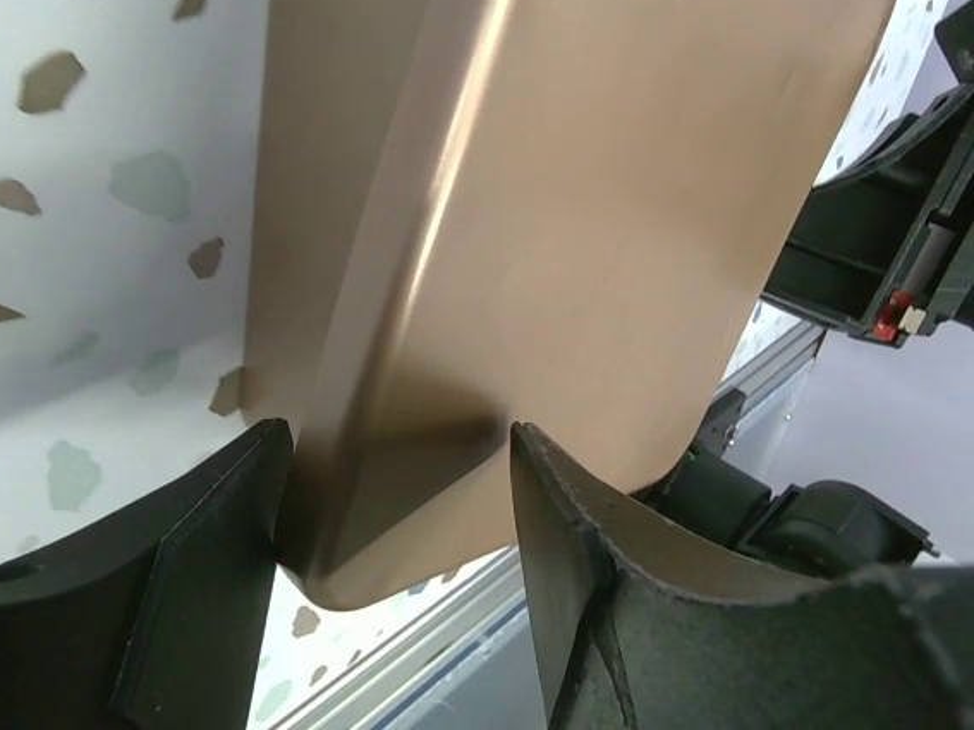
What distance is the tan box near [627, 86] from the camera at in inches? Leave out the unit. 5.1
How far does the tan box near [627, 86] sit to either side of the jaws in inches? right 1.8
